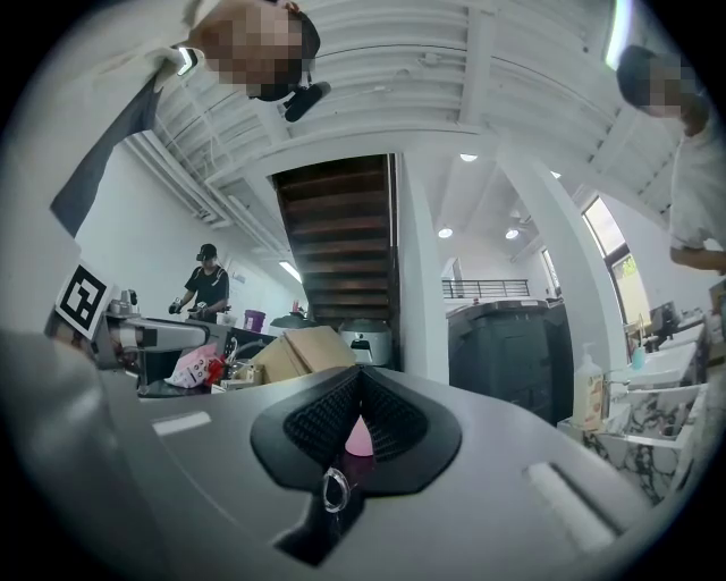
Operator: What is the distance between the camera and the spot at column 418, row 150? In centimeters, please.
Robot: approx. 115.9 cm
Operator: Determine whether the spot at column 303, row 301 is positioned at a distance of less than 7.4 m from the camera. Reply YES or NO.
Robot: YES
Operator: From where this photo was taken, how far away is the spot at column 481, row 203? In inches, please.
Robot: approx. 159.4 in
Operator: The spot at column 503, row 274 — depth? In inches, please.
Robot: approx. 204.1 in
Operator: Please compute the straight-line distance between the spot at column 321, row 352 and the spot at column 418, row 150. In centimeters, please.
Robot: approx. 159.7 cm
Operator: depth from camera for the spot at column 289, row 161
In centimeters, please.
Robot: approx. 128.3 cm
